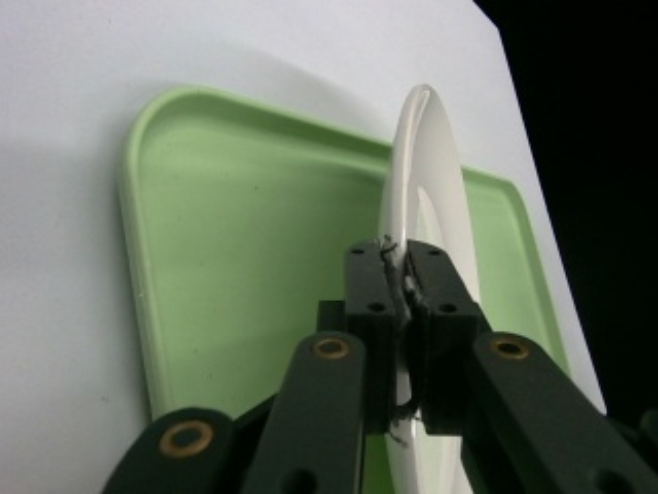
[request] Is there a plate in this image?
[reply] Yes.
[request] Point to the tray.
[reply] (229, 237)
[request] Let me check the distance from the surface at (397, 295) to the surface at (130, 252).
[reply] 73 millimetres.
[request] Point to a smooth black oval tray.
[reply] Not visible.
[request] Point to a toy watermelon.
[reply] Toy watermelon not found.
